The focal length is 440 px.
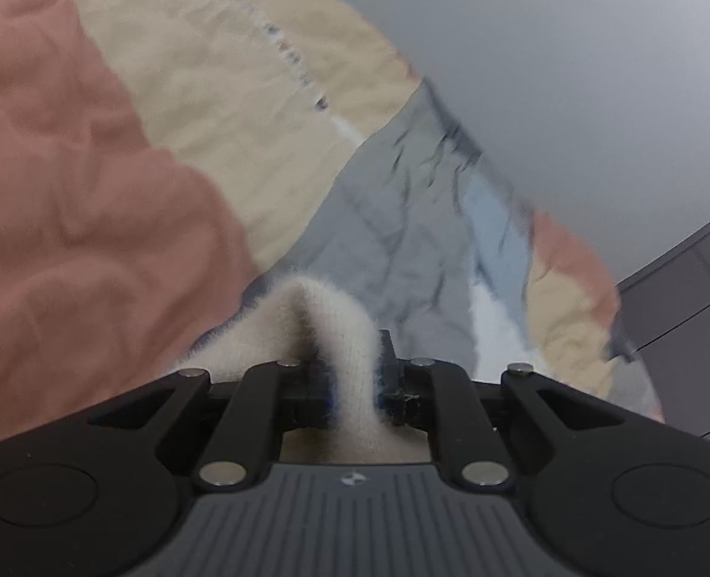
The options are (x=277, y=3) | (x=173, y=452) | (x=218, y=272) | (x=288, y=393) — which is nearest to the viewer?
(x=173, y=452)

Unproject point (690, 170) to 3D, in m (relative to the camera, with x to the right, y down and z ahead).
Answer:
(1.358, -0.435, 1.378)

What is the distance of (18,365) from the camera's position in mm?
108

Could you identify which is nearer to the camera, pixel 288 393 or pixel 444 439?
pixel 444 439

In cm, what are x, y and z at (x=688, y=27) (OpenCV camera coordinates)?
(122.8, -90.6, 106.2)

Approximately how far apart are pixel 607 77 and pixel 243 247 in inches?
63.63

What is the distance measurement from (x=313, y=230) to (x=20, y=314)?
0.19 m

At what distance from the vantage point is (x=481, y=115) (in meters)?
1.50

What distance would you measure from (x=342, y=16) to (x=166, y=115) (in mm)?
401

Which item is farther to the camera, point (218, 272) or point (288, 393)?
point (218, 272)

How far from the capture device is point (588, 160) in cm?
149.1

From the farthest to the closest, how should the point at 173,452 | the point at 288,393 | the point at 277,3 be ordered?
the point at 277,3 → the point at 288,393 → the point at 173,452

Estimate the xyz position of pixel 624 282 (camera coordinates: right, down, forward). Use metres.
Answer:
(1.206, 0.003, 1.740)

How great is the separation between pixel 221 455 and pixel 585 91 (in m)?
1.70

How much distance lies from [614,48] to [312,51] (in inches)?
54.55

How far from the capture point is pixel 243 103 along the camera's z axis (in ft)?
0.93

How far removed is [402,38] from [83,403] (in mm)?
1600

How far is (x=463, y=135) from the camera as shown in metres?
0.66

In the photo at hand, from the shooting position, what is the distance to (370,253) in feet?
1.04

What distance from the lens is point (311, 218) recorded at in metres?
0.28

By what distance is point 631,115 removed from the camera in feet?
4.39

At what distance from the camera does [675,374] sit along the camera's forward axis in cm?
124.5

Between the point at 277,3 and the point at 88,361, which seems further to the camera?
the point at 277,3
